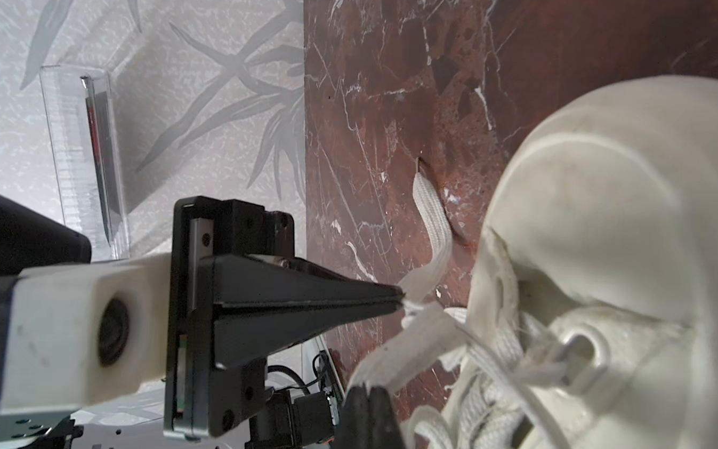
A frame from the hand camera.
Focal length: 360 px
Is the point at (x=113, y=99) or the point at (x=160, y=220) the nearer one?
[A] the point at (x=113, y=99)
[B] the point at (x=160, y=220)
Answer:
A
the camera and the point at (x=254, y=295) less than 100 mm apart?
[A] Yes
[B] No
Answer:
B
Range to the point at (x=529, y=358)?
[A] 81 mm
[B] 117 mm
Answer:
B
